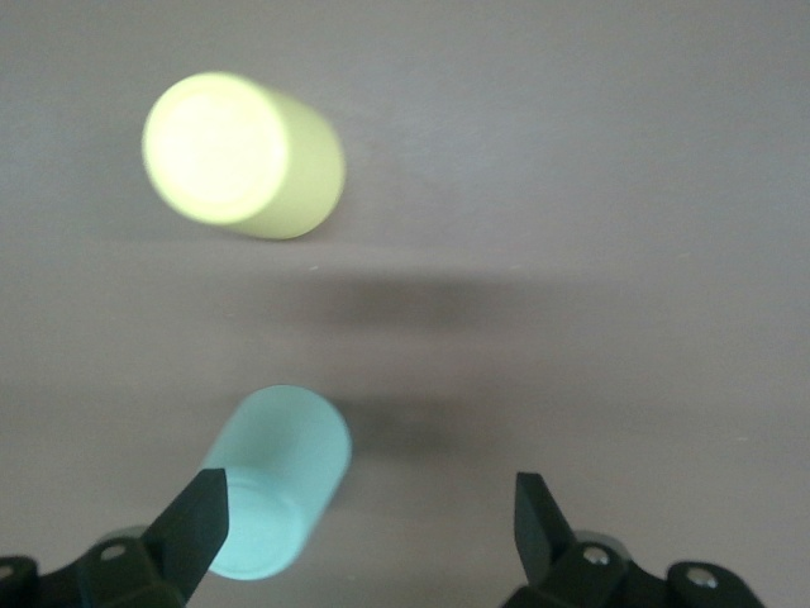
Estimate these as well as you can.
I'm trying to tell which is farther from the camera, the mint cup at column 279, row 475 or the yellow cup at column 241, row 155.
The mint cup lies farther out.
Quick check: width of the yellow cup at column 241, row 155?
5.7 centimetres, roughly.
